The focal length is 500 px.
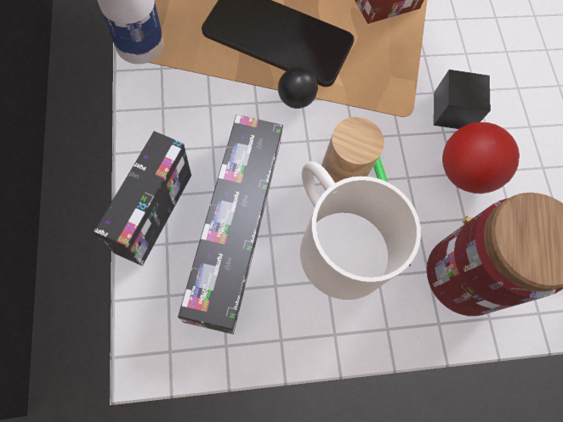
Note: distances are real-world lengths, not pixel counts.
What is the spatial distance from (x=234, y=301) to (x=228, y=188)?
0.321 ft

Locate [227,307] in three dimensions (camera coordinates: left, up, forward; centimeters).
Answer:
(4.3, -7.7, 39.4)

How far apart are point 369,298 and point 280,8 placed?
320 millimetres

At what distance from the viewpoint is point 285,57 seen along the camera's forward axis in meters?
0.51

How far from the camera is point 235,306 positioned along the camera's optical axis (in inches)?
15.56

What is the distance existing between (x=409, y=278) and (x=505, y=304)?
0.09 meters

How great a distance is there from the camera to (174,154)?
15.85 inches

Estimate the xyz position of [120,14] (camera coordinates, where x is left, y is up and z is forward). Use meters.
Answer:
(0.144, 0.176, 0.438)

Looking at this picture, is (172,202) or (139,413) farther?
(139,413)

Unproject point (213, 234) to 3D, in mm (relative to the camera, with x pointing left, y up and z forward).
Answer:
(56, -20, 413)

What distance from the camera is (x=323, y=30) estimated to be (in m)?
0.53

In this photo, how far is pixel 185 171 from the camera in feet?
1.46

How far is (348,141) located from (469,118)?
14.6cm

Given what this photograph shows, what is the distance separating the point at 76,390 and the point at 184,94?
77.3 centimetres

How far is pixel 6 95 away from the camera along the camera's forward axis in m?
0.99

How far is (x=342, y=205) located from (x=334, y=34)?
0.20 m

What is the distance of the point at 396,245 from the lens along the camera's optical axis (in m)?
0.43

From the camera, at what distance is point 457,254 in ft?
1.26

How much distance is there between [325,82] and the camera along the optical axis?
50.7 cm
